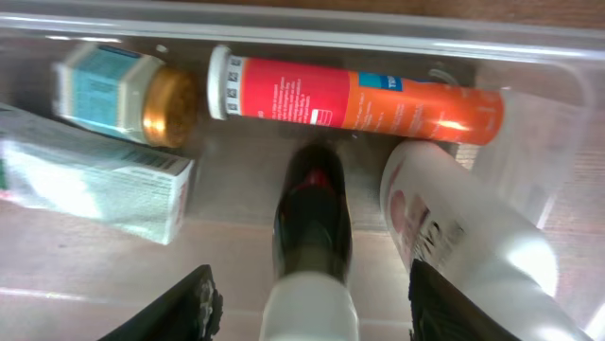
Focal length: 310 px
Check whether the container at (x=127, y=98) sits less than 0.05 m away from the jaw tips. no
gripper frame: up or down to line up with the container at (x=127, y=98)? up
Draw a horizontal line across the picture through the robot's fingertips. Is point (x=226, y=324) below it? yes
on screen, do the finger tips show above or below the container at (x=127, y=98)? below
